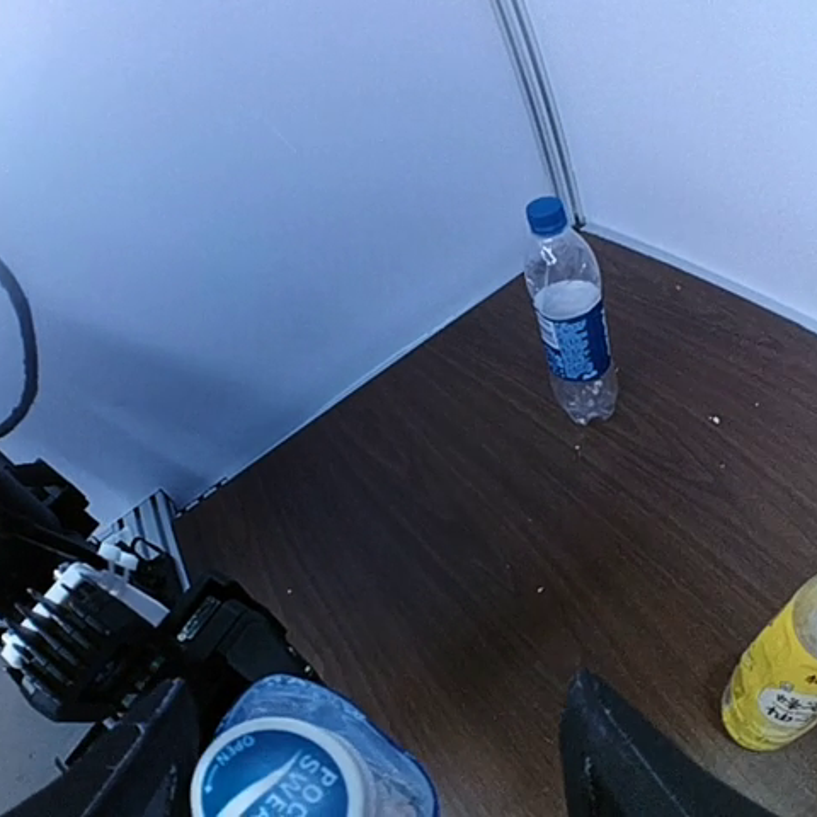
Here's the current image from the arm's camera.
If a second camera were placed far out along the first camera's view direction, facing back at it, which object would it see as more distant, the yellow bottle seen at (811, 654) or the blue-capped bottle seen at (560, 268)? the yellow bottle
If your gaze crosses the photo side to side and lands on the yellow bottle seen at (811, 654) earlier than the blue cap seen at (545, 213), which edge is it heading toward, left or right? left
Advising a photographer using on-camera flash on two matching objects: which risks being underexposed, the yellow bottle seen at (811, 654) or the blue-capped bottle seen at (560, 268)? the blue-capped bottle
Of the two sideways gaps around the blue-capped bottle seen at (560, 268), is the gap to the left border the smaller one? no
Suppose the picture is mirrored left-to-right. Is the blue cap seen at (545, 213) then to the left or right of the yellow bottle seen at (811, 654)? right
